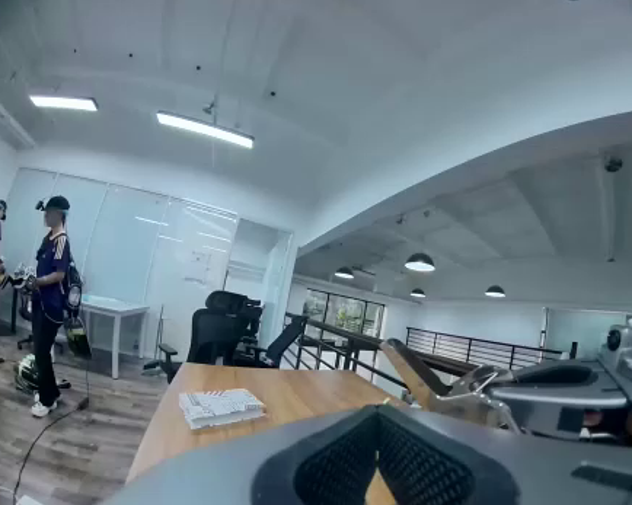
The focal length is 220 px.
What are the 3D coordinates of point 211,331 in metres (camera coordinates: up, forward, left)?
(-0.543, 1.536, 0.783)

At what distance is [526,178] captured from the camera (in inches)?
90.09

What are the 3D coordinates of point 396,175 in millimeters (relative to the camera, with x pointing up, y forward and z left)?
(682, 1792, -660)

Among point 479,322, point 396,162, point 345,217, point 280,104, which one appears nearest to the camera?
point 396,162

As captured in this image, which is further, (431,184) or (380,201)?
(380,201)

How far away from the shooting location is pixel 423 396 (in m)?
0.130

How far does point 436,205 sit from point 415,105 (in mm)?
2152

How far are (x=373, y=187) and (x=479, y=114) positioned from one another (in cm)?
113.1

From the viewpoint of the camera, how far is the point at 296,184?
3.955 metres

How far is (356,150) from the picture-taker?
2.786 m

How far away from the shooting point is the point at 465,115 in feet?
4.124

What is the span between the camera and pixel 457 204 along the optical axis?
335.7cm

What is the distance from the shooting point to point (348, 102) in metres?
2.506

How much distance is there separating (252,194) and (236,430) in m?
3.548

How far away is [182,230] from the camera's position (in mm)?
3251

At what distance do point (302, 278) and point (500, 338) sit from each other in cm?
546.3

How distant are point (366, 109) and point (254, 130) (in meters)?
1.598

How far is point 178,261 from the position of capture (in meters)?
3.141

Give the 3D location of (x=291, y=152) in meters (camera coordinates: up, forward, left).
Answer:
(1.547, 3.420, 0.402)

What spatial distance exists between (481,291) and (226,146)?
21.531ft

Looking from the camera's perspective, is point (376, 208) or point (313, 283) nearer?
point (376, 208)

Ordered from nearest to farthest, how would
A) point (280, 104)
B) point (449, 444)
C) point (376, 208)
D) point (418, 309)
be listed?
point (449, 444), point (376, 208), point (280, 104), point (418, 309)

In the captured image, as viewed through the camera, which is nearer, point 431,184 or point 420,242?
point 431,184
